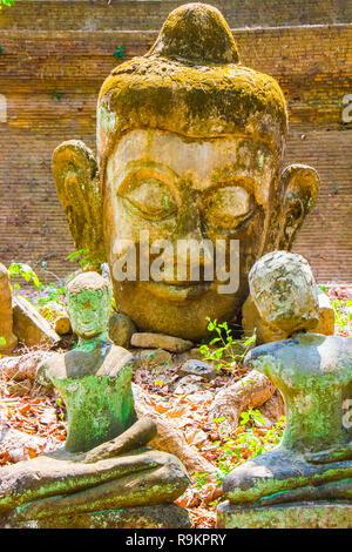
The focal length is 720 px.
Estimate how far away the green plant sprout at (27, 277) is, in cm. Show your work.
Opposite edges: (9, 276), (37, 276)
True span ≈ 21.4 cm
Span in the image = 37 - 9 = 28 px
Depth = focal length · true span / span in the image = 720 · 21.4 / 28 = 550.3 cm
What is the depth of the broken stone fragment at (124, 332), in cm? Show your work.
Opposite edges: (122, 313), (122, 347)
True span ≈ 22.1 cm
Span in the image = 347 - 313 = 34 px
Depth = focal length · true span / span in the image = 720 · 22.1 / 34 = 468.0 cm
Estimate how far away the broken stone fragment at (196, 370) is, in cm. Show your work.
Opposite edges: (180, 366), (217, 372)
True span ≈ 23.2 cm
Span in the image = √((217 - 180)² + (372 - 366)²) = 37 px
Depth = focal length · true span / span in the image = 720 · 23.2 / 37 = 451.5 cm
